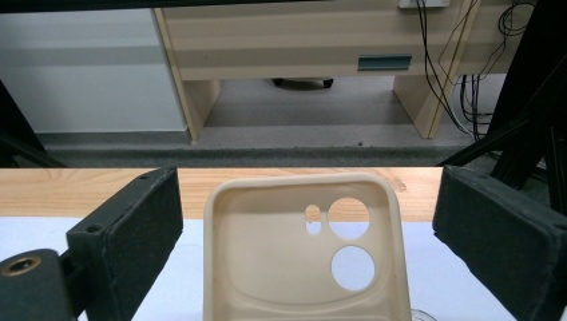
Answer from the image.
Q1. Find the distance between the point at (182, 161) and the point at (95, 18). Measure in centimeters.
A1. Best guess: 67.3 centimeters.

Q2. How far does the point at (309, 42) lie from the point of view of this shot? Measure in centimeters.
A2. About 117.7 centimeters.

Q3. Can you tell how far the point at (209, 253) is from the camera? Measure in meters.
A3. Roughly 0.121 meters.

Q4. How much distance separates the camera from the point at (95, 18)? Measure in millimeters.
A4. Maybe 1142 millimeters.

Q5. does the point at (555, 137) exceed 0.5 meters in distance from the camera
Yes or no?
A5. yes

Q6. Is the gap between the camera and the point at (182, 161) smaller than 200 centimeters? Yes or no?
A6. yes

